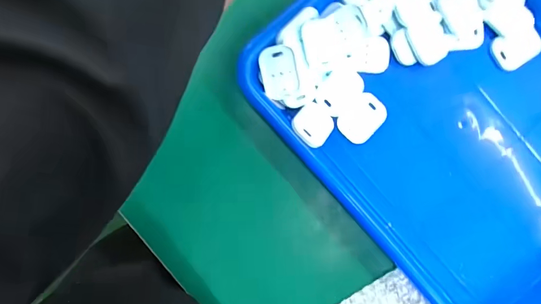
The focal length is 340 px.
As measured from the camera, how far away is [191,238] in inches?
11.32

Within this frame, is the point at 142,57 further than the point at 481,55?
No

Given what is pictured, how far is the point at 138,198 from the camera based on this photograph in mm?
267

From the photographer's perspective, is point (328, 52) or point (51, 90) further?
point (328, 52)

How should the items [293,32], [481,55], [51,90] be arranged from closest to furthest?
[51,90] < [293,32] < [481,55]

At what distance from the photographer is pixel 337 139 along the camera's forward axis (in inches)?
11.12

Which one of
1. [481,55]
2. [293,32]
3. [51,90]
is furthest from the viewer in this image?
[481,55]

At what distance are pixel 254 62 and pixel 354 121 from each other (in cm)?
9.5

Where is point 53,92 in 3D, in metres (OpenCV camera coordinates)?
(-0.047, -0.013, 0.073)

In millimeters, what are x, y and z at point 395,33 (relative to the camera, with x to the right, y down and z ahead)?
(100, -95, 273)

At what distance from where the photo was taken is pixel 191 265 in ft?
0.945

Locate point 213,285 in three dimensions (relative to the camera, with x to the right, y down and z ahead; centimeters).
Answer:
(-4.9, 11.4, 29.2)

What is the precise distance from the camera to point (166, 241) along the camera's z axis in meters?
0.282

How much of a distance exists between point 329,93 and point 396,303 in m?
0.187

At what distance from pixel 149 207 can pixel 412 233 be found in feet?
0.726

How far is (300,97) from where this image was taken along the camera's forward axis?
0.889 feet

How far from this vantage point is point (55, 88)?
0.241 feet

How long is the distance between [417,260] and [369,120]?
0.415 ft

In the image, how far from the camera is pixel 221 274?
0.294 meters

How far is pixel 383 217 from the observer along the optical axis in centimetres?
28.7

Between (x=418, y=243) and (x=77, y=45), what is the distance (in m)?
0.296

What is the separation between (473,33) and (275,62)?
16.9cm

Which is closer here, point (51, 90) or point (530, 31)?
point (51, 90)
